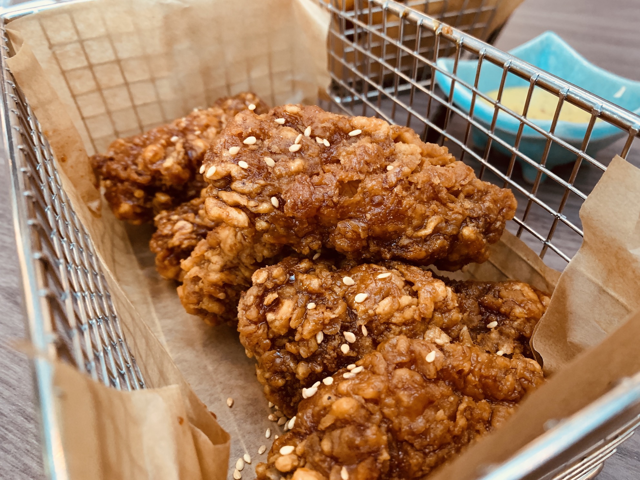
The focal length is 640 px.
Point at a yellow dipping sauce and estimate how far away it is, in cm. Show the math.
Position in the image: (539, 104)
Edges: (487, 91), (590, 117)
Apparent span = √((590 - 487)² + (117 - 91)²) = 106 px
Actual span ≈ 4.8 cm
Depth = focal length · actual span / apparent span = 640 · 4.8 / 106 = 29.0 cm
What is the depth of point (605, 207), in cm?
16.9
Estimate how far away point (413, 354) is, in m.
0.163
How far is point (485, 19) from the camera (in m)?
0.316
